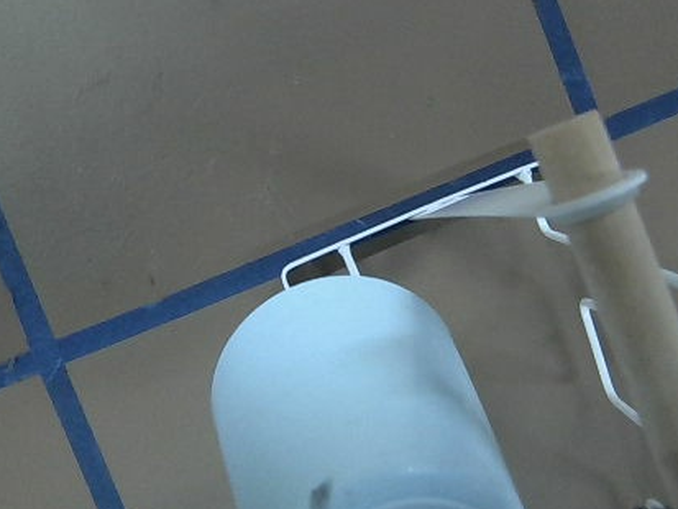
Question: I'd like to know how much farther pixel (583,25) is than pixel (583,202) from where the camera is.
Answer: 11.2 centimeters.

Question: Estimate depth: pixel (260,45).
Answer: 30.5 centimeters.

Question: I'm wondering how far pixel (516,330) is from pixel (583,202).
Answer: 12.1 centimeters.

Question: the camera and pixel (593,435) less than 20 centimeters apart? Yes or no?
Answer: No.

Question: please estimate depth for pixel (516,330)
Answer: 31.3 centimeters.

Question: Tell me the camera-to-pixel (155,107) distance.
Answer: 30.3 centimeters.

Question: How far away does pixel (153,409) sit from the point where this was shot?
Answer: 30.6 centimeters.

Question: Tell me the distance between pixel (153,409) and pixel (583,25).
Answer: 23.4 centimeters.

